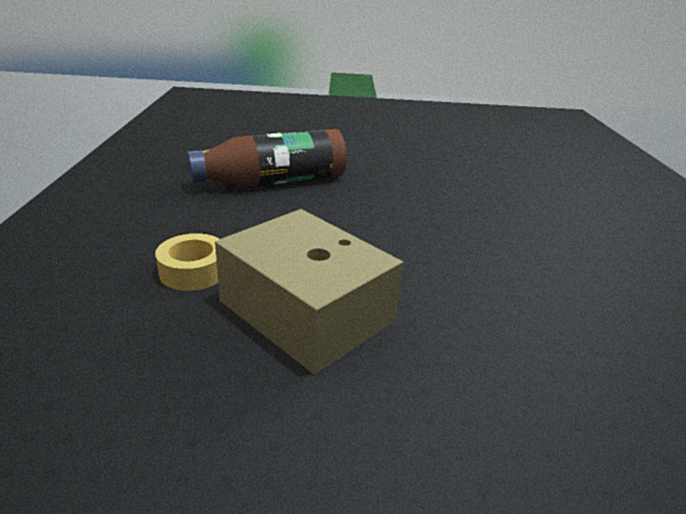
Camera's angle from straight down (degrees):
59
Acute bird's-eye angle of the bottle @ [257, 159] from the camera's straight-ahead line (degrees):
65
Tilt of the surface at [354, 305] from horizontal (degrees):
90
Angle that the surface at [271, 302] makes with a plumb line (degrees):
0
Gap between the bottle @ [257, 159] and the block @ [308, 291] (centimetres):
14
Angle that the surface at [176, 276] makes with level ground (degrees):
90
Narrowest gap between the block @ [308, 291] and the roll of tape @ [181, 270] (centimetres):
2
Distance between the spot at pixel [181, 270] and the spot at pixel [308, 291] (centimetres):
11
